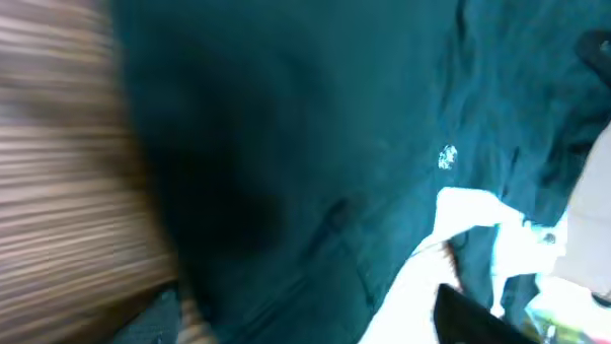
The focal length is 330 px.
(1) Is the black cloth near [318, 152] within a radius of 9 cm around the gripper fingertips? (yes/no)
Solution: yes
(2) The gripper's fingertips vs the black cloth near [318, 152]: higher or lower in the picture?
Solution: lower
